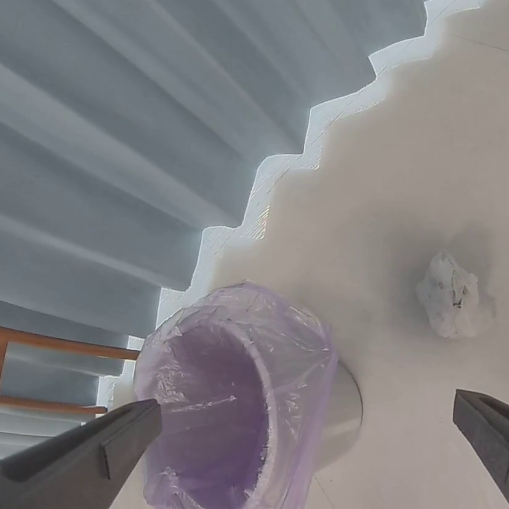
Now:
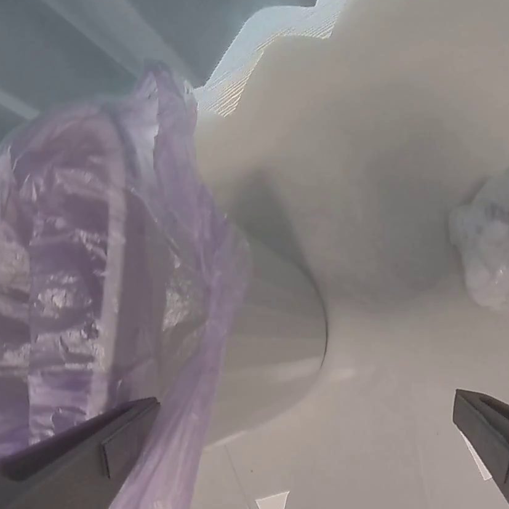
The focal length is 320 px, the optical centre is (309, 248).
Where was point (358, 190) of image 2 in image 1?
[360, 281]
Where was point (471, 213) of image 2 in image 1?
[424, 285]
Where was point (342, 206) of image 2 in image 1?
[352, 294]
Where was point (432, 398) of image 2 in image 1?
[430, 400]
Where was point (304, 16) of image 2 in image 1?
[297, 158]
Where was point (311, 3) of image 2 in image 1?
[300, 149]
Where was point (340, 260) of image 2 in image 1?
[358, 328]
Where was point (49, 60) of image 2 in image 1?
[128, 225]
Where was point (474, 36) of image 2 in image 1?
[415, 152]
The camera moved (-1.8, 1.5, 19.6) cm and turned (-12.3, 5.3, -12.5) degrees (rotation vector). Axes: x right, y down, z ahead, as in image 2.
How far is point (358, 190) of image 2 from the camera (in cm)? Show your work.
Same point in image 1: (360, 281)
Lens distortion: small
Corrected for the turn = (360, 281) rotated by (12.3, -5.3, 12.5) degrees = (329, 220)
Parallax in y = 220 - 190 = 30 px
Pixels from centre = 220 - 248 = -28 px
Depth = (focal length · move down - pixels from centre · move ahead) / parallax = (320 · 1.5 - (-28) · 19.6) / 30 = (480 - (-548.8)) / 30 = 1028.8 / 30 = 34.3 cm
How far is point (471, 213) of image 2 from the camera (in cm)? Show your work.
Same point in image 1: (424, 285)
Lens distortion: too large to triangulate
Depth by eye ≈ 25.4 cm
